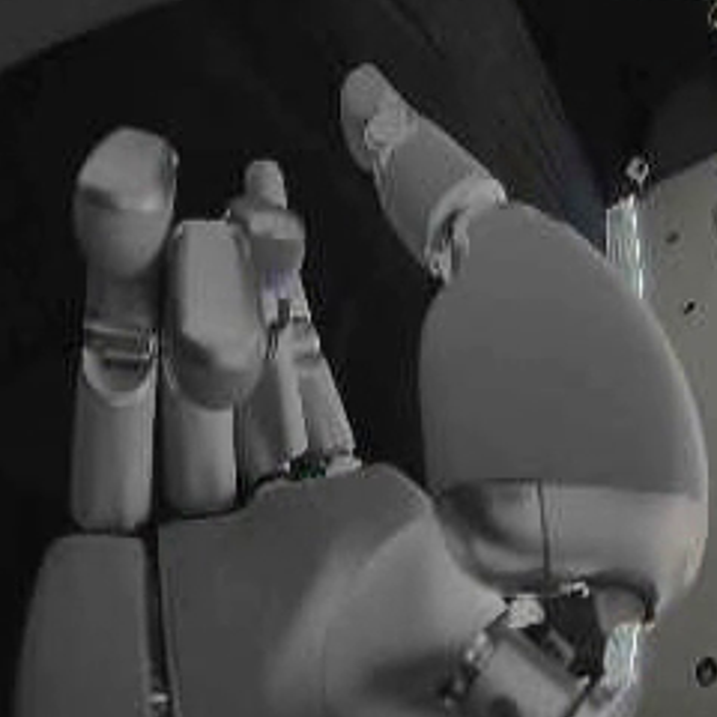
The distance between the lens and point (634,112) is 2.087 metres.
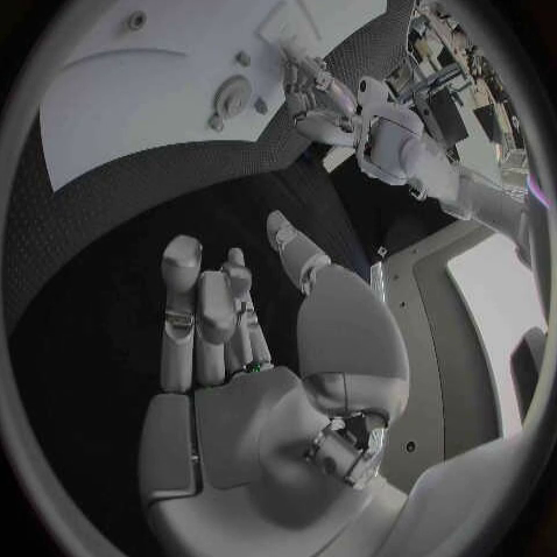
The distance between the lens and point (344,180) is 2.273 metres.
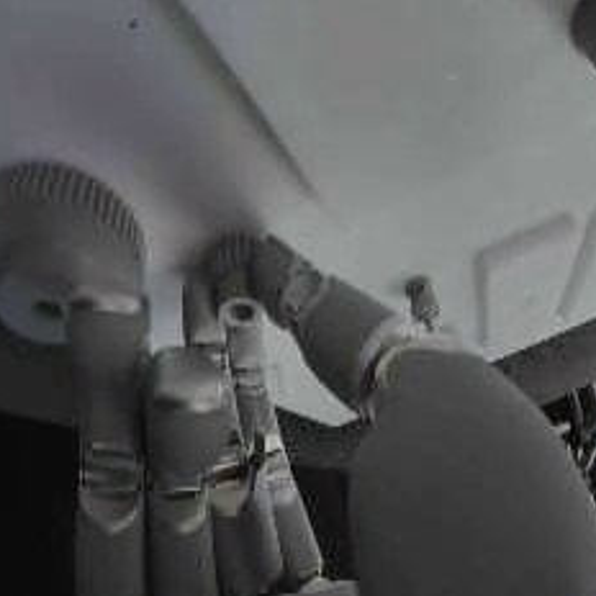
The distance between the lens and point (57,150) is 0.080 metres.
